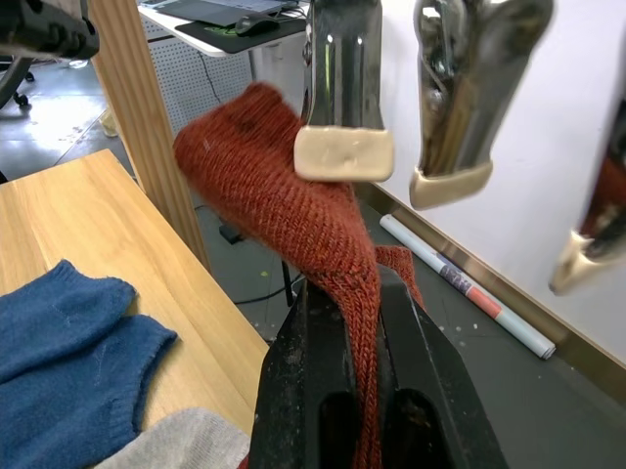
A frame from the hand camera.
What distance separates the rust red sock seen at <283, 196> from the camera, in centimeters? 7.9 centimeters or so.
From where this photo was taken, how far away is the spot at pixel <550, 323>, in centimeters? 95.3 centimeters.
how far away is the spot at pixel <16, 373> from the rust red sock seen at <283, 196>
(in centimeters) roughly 28.6 centimeters
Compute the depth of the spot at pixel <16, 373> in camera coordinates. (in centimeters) Roughly 25.9 centimeters.
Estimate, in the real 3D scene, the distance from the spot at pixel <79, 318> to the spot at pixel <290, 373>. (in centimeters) roughly 29.8 centimeters
